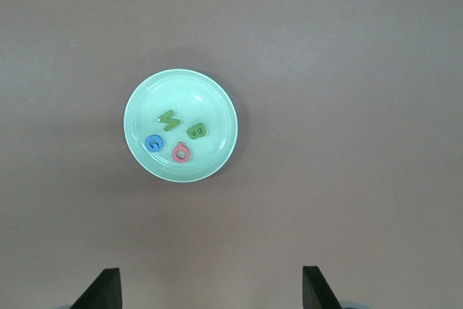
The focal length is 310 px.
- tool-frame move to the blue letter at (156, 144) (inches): 4.8 to the left / 1.7 up / 15.8 forward
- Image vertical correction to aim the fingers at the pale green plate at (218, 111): up
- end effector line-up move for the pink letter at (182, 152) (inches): 3.0 to the left / 1.0 up
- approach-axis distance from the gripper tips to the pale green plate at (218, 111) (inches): 15.7
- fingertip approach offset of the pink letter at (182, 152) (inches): 16.1
